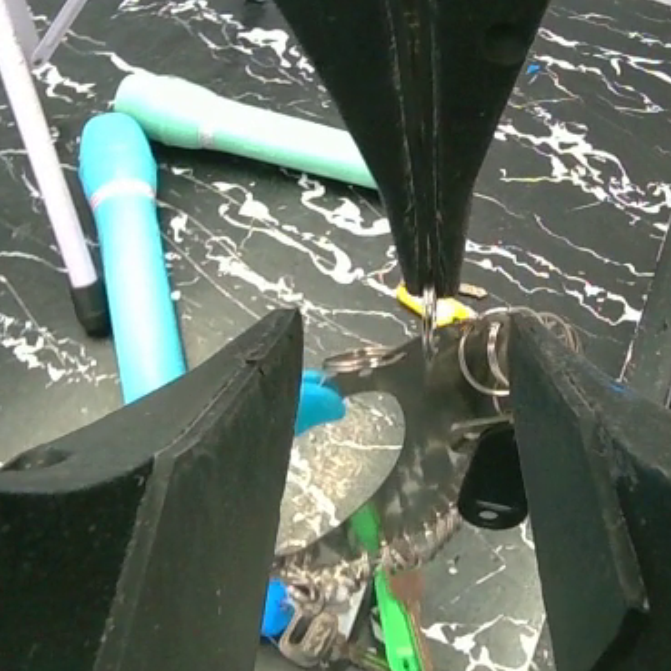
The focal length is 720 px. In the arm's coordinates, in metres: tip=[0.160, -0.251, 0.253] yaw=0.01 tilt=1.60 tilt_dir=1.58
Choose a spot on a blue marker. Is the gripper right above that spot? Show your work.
Blue marker: at (117, 162)
Where the gripper would land: (403, 329)
Error right in the picture ≈ -0.156 m
Error up in the picture ≈ 0.236 m
Picture right, in the arm's axes = (cos(yaw), sin(yaw)) = (cos(0.01), sin(0.01)) = (1.000, 0.010)
Picture up, in the arm's axes = (-sin(yaw), cos(yaw)) = (-0.010, 1.000)
Move = error right × picture right + error up × picture up = -0.156 × (1.000, 0.010) + 0.236 × (-0.010, 1.000) = (-0.158, 0.234) m
Target = tip + move = (0.160, -0.251) + (-0.158, 0.234) = (0.002, -0.017) m
Distance to move = √((-0.158)² + 0.234²) = 0.282 m
Lined up (within 0.02 m)? 0.282 ≥ 0.02, so no
